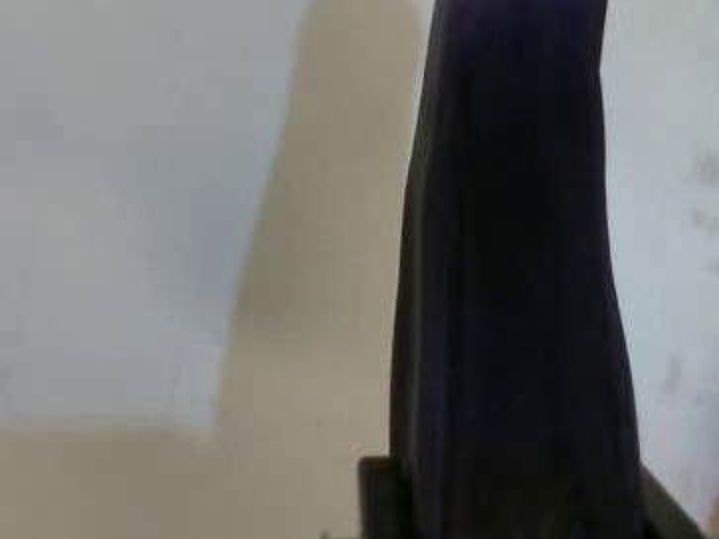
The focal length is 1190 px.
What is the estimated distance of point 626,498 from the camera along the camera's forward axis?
154mm

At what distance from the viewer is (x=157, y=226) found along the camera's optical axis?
1.030 ft

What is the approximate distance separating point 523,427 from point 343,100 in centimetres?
17.8

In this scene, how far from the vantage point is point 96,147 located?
315 millimetres

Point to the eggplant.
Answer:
(515,335)

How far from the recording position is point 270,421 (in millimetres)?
312

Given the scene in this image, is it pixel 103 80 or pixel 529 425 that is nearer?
pixel 529 425

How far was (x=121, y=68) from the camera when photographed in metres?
0.32

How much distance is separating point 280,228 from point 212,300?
0.03m

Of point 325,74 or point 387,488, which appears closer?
point 387,488

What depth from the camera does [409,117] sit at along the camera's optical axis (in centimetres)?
32.0

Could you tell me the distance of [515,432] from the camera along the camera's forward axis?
0.512ft

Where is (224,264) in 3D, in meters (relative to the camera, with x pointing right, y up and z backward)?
(-0.035, 0.001, -0.314)

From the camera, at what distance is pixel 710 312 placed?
1.056 ft

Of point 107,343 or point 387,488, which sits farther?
point 107,343

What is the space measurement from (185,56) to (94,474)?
0.11 meters

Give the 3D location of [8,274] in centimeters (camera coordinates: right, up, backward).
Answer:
(-9.2, -0.1, -31.1)

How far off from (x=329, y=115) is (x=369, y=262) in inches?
1.59
